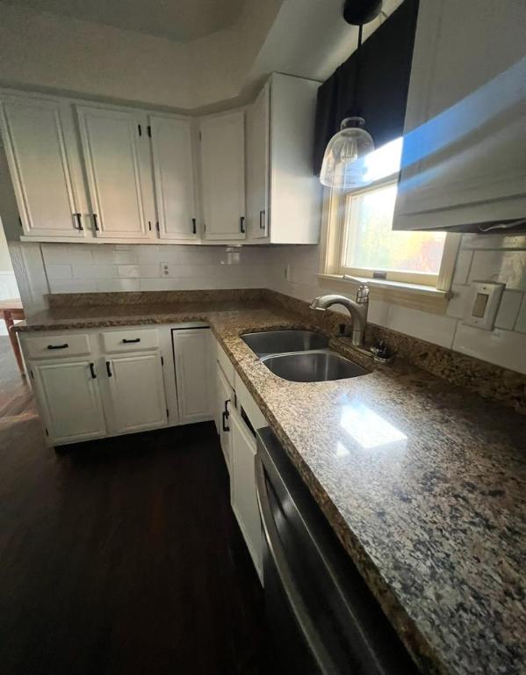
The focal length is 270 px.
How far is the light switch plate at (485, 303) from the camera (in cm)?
78.3
